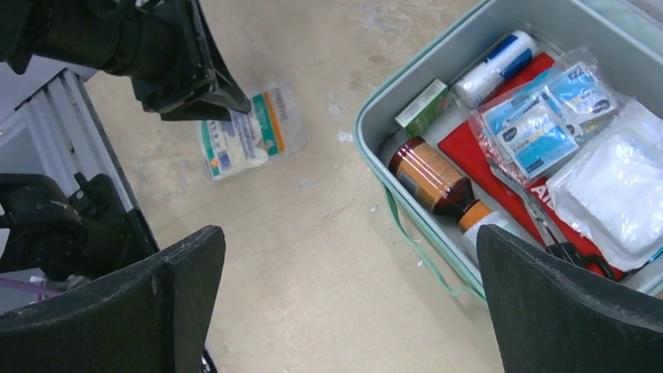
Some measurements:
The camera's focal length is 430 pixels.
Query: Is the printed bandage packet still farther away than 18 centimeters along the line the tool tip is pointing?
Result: Yes
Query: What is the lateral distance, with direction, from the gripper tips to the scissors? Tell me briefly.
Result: 16.4 centimeters to the right, roughly.
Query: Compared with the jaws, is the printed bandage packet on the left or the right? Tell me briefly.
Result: Going by the photo, left.
